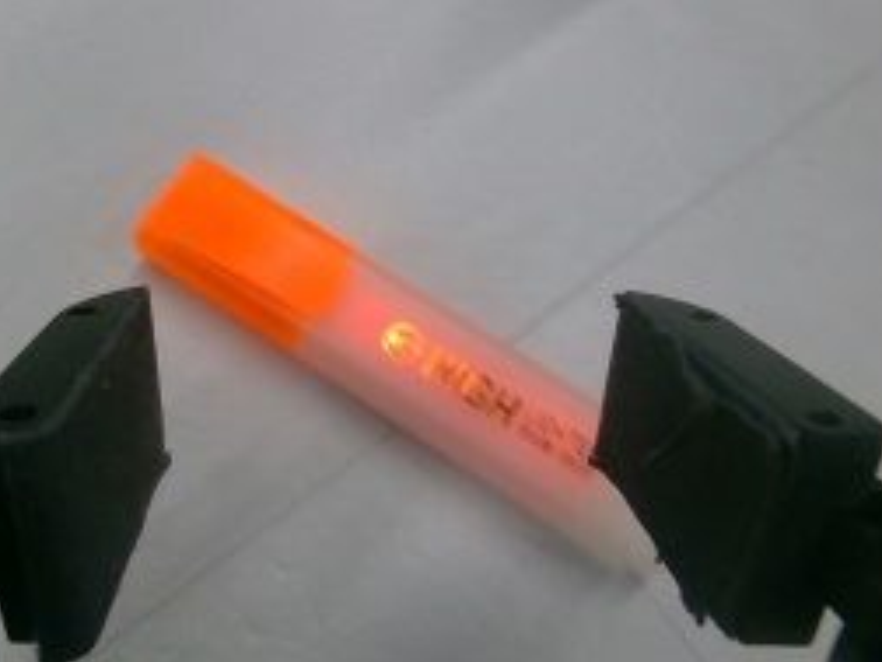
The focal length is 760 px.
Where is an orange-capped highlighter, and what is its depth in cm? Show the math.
Position in the image: (278, 271)
Endpoints: (381, 415), (449, 312)
Span in the image = sqrt((449 - 381)^2 + (415 - 312)^2) = 123 px
Real span: about 2.3 cm
Depth = focal length * real span / span in the image = 760 * 2.3 / 123 = 14.2 cm
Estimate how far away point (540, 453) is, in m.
0.140
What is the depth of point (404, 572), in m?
0.149
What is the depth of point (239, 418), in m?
0.153
